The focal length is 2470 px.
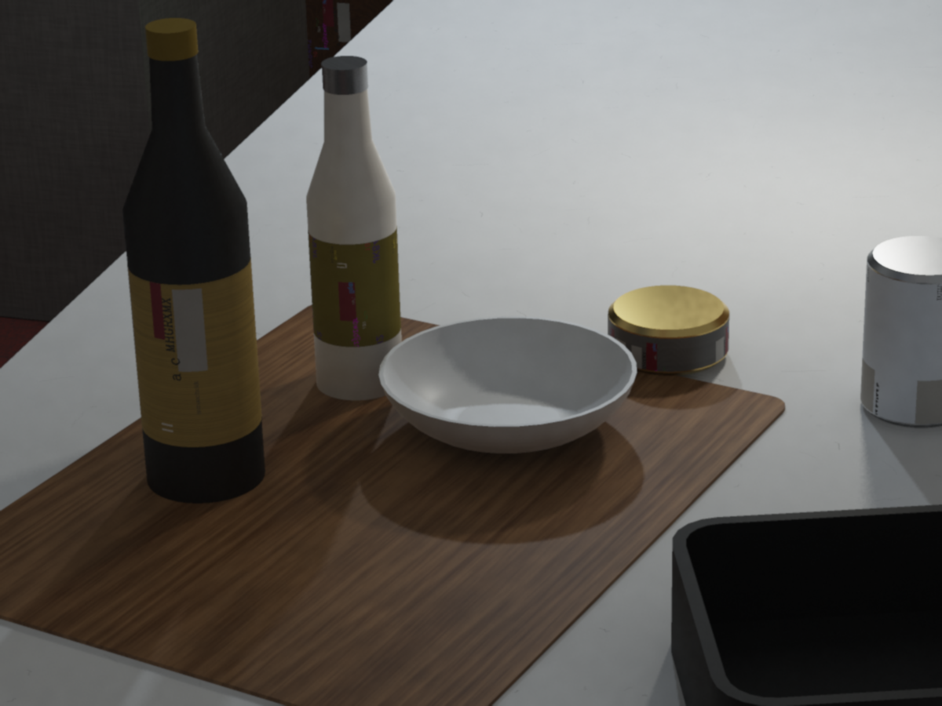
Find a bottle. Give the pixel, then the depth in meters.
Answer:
(352, 242), 1.635 meters

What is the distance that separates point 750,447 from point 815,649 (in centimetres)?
25.5

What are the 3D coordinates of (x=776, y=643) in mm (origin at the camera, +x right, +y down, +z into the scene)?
(172, 163, 1388)

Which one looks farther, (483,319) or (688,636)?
(483,319)

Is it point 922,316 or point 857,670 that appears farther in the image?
point 922,316

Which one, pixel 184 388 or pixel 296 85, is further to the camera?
pixel 296 85

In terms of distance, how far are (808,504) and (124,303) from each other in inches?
22.75

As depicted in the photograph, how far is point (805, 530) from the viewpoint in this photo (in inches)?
54.62

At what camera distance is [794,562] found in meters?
1.40

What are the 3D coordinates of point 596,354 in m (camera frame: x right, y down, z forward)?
(0.085, 0.001, 1.673)

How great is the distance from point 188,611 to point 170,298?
0.19 meters

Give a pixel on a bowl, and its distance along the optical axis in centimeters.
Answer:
(508,382), 168.7 centimeters

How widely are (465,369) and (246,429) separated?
7.85 inches

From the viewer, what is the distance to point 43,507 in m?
1.55

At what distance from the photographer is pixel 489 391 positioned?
1.68m

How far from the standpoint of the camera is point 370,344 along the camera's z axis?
1669mm

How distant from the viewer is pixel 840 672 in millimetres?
1359

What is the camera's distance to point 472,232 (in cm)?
196.2

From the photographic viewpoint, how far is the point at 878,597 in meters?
1.41
